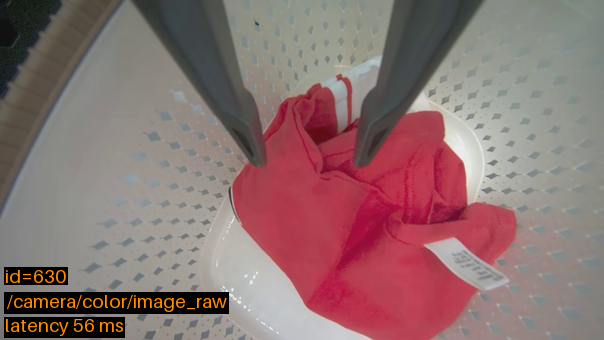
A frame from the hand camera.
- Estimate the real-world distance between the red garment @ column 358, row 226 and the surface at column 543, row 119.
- 0.131m
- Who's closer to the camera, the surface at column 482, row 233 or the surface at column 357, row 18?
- the surface at column 482, row 233
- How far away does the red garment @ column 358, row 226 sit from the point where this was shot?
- 0.150m
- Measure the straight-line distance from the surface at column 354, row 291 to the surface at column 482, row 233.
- 0.088m
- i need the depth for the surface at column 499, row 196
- 0.165m
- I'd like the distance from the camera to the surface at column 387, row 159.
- 0.138m
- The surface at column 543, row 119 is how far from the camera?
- 0.133m
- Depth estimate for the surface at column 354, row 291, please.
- 0.155m
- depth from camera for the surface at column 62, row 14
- 0.067m
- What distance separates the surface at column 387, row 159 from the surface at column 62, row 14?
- 0.151m
